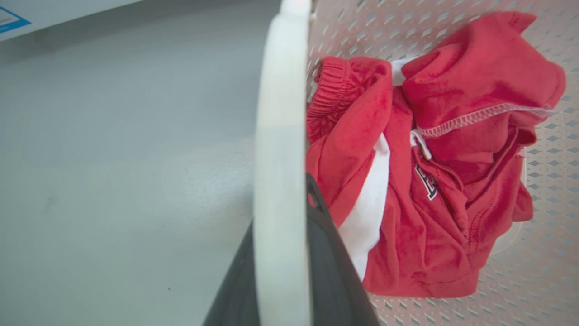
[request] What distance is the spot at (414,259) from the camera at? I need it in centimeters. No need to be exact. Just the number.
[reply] 15
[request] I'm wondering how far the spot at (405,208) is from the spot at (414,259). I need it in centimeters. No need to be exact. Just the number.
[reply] 4
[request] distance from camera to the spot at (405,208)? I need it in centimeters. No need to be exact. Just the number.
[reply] 15
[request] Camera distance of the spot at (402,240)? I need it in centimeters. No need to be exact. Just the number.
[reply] 15
